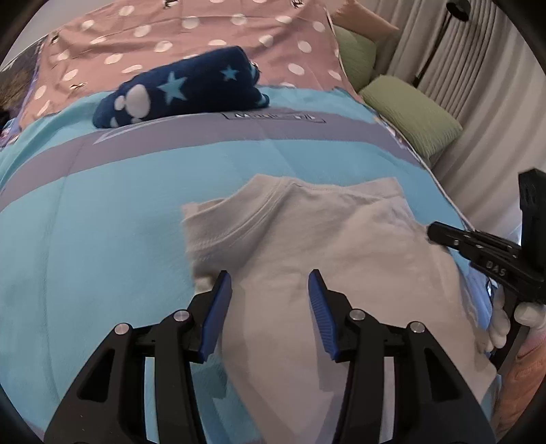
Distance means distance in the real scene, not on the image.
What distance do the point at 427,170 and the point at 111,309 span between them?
68.1 cm

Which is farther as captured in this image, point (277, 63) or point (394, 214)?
point (277, 63)

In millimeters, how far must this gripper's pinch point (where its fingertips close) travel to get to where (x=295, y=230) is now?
35

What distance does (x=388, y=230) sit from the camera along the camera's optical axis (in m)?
0.156

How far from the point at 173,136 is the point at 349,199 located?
0.624ft

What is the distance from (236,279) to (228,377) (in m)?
0.058

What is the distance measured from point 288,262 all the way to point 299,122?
238 millimetres

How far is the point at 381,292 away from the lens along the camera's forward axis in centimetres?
12.2

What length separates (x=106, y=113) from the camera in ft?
0.902

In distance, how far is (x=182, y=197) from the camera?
0.152 metres

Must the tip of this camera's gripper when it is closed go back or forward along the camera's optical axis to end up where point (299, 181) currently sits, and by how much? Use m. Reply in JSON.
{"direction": "forward", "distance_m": 0.031}

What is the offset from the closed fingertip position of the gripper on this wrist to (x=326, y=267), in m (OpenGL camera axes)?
(0.036, 0.006, -0.001)

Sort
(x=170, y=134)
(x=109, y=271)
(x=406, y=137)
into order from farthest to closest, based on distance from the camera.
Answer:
(x=406, y=137) → (x=170, y=134) → (x=109, y=271)

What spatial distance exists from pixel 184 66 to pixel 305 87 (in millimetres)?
485

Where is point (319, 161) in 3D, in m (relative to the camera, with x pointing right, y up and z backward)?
(0.054, 0.069, -0.224)

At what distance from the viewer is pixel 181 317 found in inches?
2.74

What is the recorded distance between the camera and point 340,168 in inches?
8.85

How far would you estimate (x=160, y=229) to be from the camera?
13.3cm

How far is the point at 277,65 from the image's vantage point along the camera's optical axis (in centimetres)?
62.2

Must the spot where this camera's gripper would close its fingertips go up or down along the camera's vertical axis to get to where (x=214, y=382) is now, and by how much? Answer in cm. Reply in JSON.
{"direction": "down", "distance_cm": 5.0}

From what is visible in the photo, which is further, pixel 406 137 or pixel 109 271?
pixel 406 137

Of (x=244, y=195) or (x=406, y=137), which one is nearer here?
(x=244, y=195)

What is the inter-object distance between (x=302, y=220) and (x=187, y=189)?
9.2cm

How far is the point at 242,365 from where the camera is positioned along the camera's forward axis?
0.089 metres

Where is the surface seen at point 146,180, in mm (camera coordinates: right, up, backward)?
(-105, 35, -154)

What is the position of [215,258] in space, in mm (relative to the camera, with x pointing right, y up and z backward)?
(-31, -20, -115)

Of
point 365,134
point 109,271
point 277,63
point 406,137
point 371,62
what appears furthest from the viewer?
point 371,62
